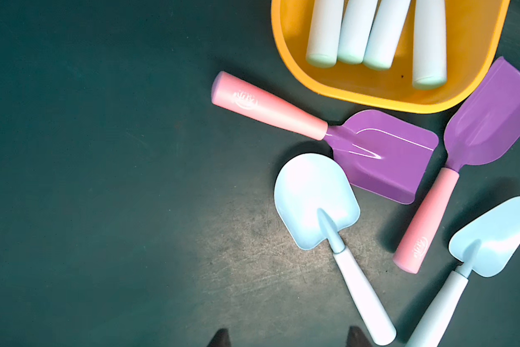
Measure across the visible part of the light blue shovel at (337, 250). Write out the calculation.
Actual size: about 20.7 cm
Edge pixels: (295, 157), (381, 345)
Apparent size = sqrt((381 - 295)^2 + (345 - 157)^2) = 207 px
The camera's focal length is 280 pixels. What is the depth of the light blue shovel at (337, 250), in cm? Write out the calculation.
Distance = focal length * actual size / apparent size = 280 * 20.7 / 207 = 28.0 cm
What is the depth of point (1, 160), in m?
0.24
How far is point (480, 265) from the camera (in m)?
0.32
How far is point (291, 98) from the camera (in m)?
0.26
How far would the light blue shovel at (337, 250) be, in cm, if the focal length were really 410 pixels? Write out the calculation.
Distance = focal length * actual size / apparent size = 410 * 20.7 / 207 = 41.0 cm
